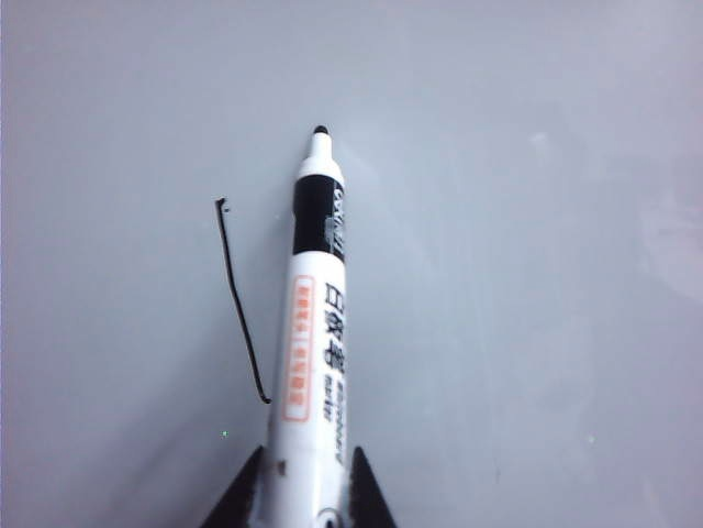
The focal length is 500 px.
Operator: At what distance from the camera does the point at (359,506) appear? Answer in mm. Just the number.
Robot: 80
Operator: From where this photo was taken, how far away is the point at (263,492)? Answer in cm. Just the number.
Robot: 8.4
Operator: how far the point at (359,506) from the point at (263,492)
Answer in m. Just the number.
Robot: 0.017
